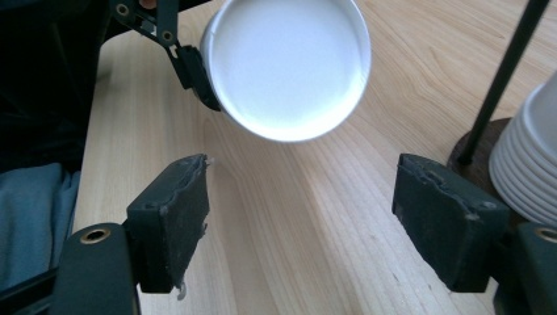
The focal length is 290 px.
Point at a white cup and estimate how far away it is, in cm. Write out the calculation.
Position in the image: (287, 47)
Opposite edges: (208, 70), (369, 70)
Span in pixels = 369 - 208 = 161 px
Actual span: about 8.4 cm
Depth = focal length * actual span / span in pixels = 290 * 8.4 / 161 = 15.1 cm
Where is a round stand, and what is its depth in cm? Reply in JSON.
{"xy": [474, 172], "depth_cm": 17.6}
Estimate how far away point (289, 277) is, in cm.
17.2
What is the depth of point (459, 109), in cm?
22.2
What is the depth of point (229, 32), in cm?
14.2
